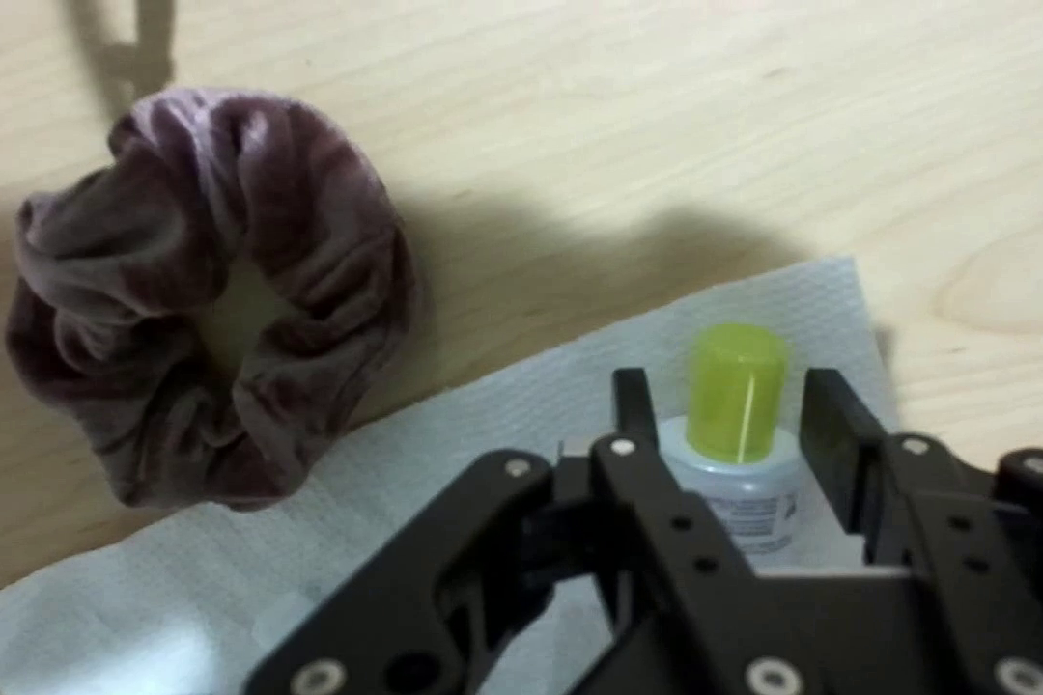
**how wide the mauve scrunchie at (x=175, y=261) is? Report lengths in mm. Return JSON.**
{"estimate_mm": 88}

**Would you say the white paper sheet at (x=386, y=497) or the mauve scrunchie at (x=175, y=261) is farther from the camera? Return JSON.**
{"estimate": "white paper sheet"}

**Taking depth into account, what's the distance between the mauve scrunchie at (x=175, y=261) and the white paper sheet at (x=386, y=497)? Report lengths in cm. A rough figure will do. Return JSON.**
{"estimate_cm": 9}

